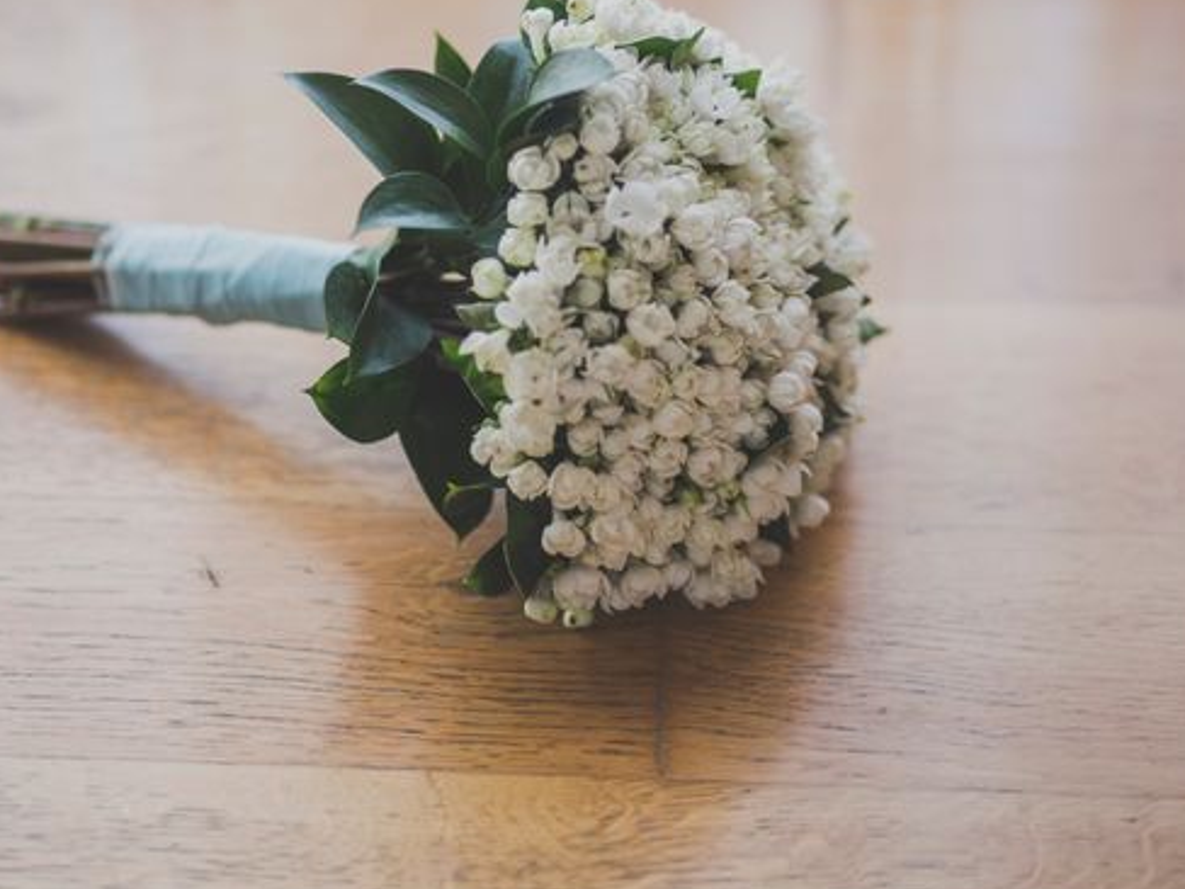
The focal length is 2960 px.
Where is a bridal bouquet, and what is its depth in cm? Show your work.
Location: (554, 297)
Opposite edges: (1, 217), (860, 355)
Size in pixels = √((860 - 1)² + (355 - 217)²) = 870 px
Physical size ≈ 26.0 cm
Distance from the camera = focal length · physical size / size in pixels = 2960 · 26.0 / 870 = 88.5 cm
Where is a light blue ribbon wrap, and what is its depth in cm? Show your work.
Location: (217, 273)
Opposite edges: (95, 261), (326, 282)
Size in pixels = √((326 - 95)² + (282 - 261)²) = 232 px
Physical size ≈ 8.0 cm
Distance from the camera = focal length · physical size / size in pixels = 2960 · 8.0 / 232 = 102.1 cm
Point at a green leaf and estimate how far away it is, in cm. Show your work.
Location: (448, 448)
Opposite edges: (428, 360), (465, 535)
Size in pixels = √((465 - 428)² + (535 - 360)²) = 179 px
Physical size ≈ 5.4 cm
Distance from the camera = focal length · physical size / size in pixels = 2960 · 5.4 / 179 = 89.3 cm
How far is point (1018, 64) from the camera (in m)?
1.254
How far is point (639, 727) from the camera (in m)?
0.877
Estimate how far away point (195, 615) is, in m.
0.918
